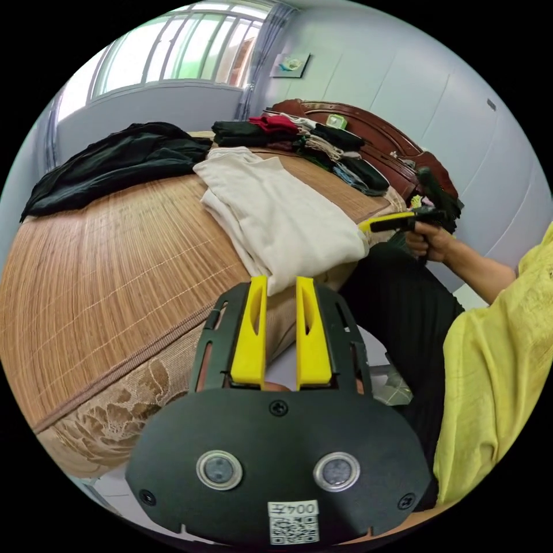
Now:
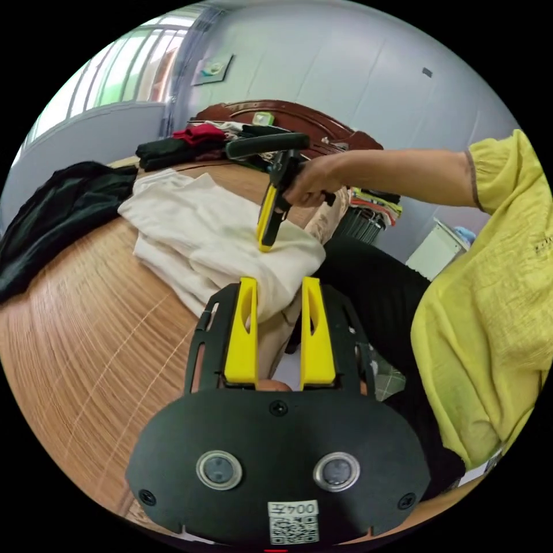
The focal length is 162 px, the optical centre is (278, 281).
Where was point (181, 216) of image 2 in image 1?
[248, 182]
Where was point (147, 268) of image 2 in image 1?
[210, 214]
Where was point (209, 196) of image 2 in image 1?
[276, 175]
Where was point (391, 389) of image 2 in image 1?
[395, 401]
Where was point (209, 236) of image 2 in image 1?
[270, 202]
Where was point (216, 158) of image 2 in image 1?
[287, 149]
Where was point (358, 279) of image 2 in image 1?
[395, 280]
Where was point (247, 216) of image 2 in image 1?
[307, 198]
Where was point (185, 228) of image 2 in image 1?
[250, 192]
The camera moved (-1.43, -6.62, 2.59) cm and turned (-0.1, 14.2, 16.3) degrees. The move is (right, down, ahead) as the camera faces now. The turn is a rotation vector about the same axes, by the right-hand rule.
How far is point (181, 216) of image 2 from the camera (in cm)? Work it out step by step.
In image 1: (248, 182)
Lens distortion: too large to triangulate
Depth: about 31.7 cm
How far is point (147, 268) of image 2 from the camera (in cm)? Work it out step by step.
In image 1: (210, 214)
Lens distortion: too large to triangulate
Depth: about 25.4 cm
